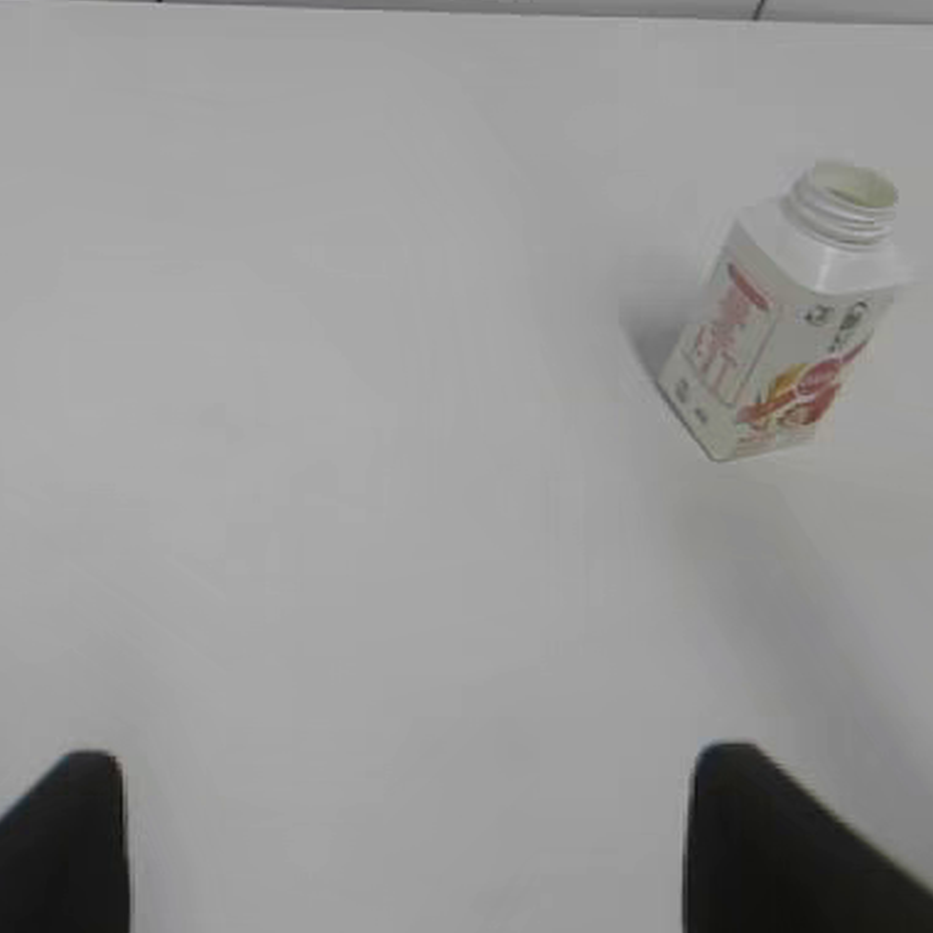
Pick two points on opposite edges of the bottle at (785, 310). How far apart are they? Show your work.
Real size: about 11.4 cm
Edge pixels: (701, 447), (871, 171)
Size in the image = sqrt((871 - 701)^2 + (447 - 171)^2) = 324 px
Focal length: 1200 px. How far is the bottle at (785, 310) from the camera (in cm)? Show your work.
Distance = focal length * real size / size in the image = 1200 * 11.4 / 324 = 42.2 cm
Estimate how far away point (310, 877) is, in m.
0.335
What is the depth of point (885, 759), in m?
0.383
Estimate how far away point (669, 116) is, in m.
0.614
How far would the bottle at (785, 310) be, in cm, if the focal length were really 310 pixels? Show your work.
Distance = focal length * real size / size in the image = 310 * 11.4 / 324 = 10.9 cm
